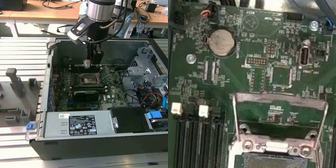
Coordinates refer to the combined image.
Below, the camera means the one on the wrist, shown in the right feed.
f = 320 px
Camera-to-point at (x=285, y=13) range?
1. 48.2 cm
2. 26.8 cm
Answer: 2
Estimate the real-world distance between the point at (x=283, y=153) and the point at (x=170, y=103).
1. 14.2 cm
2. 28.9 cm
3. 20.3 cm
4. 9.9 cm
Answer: 4
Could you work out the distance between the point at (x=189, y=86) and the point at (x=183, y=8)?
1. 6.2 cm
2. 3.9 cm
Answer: 1
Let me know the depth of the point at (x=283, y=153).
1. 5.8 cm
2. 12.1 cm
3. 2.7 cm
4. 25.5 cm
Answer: 4
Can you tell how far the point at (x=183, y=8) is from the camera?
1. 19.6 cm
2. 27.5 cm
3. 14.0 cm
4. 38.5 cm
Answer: 2
